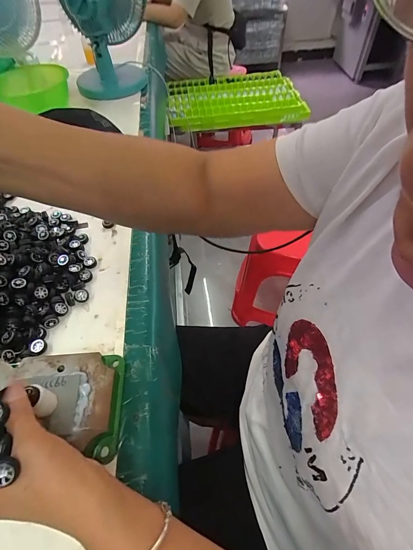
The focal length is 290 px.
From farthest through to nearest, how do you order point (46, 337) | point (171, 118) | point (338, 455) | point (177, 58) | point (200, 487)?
point (177, 58) > point (171, 118) > point (200, 487) > point (46, 337) > point (338, 455)

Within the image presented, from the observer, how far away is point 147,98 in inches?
32.62

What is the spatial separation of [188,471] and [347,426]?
1.361 feet

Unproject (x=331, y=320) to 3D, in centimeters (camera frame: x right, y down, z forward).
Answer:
(10.0, 3.7, 23.6)

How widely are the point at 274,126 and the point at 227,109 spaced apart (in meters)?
0.247

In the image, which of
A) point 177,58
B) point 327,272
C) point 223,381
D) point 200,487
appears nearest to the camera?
point 327,272

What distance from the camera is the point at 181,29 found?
1.535 m

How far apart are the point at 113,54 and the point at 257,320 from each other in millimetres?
1108

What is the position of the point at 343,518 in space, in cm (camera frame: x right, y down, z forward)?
(9.5, 16.9, 20.4)

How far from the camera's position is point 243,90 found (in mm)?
1462

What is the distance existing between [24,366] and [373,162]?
0.407 metres

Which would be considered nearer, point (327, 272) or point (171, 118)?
point (327, 272)

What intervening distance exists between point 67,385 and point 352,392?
11.20 inches

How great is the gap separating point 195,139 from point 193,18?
0.566 m

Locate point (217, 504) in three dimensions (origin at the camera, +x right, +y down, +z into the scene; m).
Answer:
(0.018, 0.378, 0.484)

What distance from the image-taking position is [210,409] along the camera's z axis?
59.0 cm

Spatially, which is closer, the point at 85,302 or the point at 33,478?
the point at 33,478

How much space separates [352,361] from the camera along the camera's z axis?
8.20 inches

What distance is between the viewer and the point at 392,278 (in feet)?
0.643

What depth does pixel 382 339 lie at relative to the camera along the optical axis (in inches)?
7.56

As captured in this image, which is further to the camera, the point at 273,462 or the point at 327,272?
the point at 273,462

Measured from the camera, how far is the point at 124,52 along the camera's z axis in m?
1.063

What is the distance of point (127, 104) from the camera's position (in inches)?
33.56
